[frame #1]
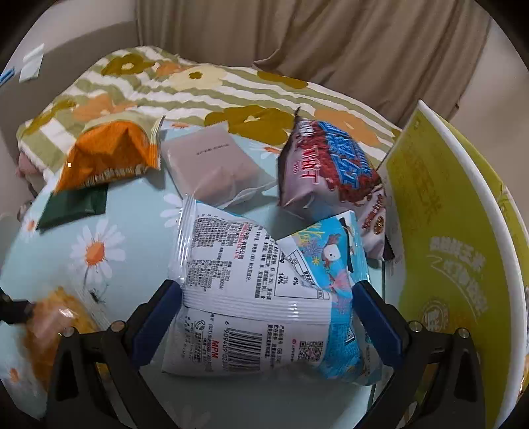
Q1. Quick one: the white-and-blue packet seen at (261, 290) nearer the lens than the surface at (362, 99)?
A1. Yes.

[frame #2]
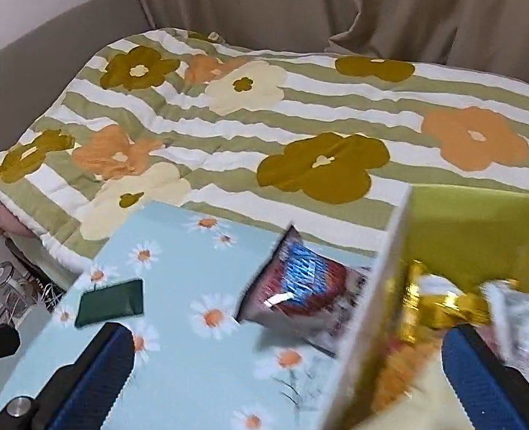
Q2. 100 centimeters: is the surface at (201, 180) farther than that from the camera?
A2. No.

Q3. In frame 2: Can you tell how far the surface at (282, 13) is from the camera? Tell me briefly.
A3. 130.0 centimeters or so.

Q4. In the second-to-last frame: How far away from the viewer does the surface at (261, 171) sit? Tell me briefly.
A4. About 15.1 centimeters.

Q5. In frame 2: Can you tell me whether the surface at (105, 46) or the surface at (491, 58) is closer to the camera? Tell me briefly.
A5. The surface at (491, 58), I think.

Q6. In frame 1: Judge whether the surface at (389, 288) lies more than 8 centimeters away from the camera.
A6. Yes.

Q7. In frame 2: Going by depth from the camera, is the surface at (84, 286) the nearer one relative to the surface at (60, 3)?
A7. Yes.

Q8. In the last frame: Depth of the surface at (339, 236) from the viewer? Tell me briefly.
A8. Estimated at 63.2 centimeters.

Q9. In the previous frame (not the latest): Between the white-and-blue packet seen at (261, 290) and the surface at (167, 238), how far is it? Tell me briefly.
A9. It's about 8.2 centimeters.

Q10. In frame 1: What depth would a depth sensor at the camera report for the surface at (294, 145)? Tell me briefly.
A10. Somewhere near 12.0 centimeters.

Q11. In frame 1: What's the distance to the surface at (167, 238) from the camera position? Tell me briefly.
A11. I'd estimate 13.0 centimeters.

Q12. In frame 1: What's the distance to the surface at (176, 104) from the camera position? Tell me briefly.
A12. I'd estimate 55.2 centimeters.

